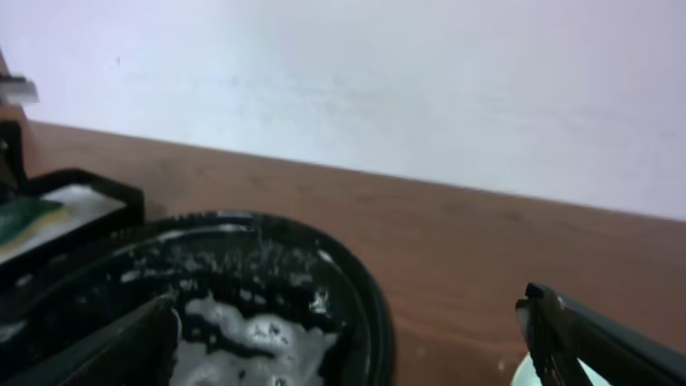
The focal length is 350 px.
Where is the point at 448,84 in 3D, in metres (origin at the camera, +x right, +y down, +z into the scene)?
(0.172, -0.170, 0.550)

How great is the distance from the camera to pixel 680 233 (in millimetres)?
500

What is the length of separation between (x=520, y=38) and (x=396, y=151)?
0.25m

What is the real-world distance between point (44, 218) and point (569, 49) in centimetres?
73.0

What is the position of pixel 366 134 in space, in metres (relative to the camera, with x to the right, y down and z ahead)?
(0.047, -0.102, 0.625)

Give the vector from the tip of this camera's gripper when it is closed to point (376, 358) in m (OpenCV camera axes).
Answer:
(0.031, 0.104, 0.194)

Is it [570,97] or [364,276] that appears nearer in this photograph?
[364,276]

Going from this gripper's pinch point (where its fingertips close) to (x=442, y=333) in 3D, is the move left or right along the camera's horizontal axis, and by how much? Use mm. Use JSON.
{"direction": "right", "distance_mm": 96}

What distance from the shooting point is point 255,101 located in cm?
65.5

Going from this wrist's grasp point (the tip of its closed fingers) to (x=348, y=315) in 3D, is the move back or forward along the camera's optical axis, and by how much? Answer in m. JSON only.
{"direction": "forward", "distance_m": 0.239}

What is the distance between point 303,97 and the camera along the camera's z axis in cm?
62.4

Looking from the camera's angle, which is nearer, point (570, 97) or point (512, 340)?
point (512, 340)

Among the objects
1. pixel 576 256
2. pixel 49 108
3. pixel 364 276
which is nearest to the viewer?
pixel 364 276

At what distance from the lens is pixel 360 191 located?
1.906ft

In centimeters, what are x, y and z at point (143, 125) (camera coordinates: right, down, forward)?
(-43.4, -14.5, 76.3)

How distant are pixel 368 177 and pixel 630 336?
0.57m

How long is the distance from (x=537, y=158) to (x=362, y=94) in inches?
11.92

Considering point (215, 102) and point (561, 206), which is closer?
point (561, 206)

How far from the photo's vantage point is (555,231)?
49.3 centimetres

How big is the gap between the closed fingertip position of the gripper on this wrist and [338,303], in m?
0.26

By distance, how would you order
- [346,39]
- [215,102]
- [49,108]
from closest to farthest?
[346,39] → [215,102] → [49,108]

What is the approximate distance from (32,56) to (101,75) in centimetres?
18.7

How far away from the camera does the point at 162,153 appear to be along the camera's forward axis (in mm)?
692

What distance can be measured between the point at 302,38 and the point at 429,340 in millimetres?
493

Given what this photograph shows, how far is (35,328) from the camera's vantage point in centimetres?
30.7

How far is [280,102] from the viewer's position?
0.64m

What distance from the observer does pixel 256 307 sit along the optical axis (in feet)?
1.11
